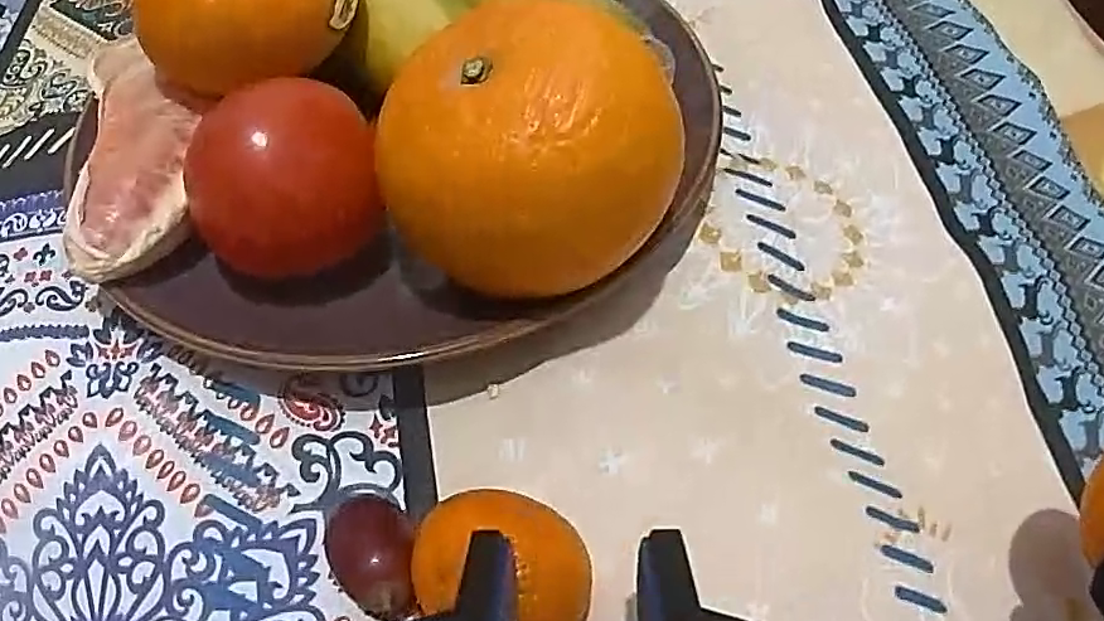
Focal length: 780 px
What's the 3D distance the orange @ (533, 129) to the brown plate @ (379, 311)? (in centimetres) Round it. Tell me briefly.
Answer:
The vector from the orange @ (533, 129) to the brown plate @ (379, 311) has a length of 6cm.
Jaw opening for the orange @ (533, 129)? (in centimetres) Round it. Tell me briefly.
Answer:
A gripper closing on the orange @ (533, 129) needs an opening of about 6cm.
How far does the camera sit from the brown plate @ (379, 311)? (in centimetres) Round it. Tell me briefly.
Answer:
The camera is separated from the brown plate @ (379, 311) by 18cm.
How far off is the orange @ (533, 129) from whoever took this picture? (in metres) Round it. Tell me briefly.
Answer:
Relative to the camera, the orange @ (533, 129) sits at a depth of 0.14m.
